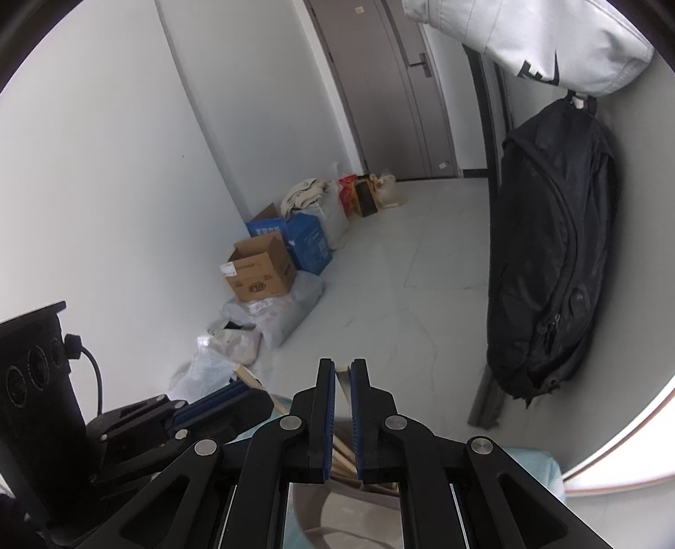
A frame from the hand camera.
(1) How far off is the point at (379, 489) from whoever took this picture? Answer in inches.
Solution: About 6in
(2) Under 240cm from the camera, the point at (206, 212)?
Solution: Yes
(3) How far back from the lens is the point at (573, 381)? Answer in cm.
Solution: About 31cm
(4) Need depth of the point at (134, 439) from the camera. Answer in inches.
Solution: About 4in
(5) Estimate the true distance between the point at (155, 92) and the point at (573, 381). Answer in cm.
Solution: About 159cm
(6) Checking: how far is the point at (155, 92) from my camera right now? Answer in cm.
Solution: About 80cm
